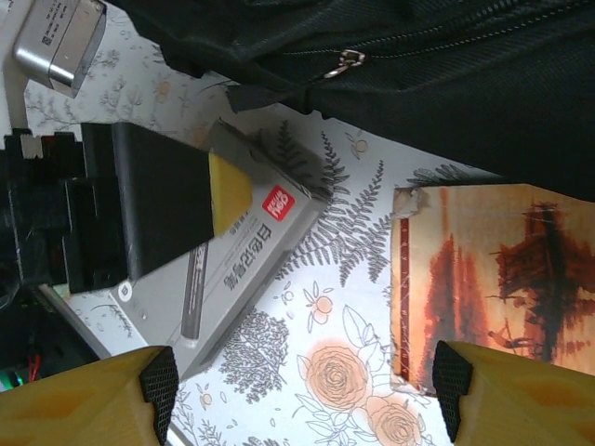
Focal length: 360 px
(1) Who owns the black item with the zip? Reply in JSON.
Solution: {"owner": null, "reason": "can't tell from the photo"}
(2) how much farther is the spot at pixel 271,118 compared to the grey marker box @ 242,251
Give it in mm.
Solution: 38
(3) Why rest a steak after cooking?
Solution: To help it keep its juices
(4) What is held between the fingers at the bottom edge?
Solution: Nothing that can be seen
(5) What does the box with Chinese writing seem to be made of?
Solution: It seems to be made of cardboard.
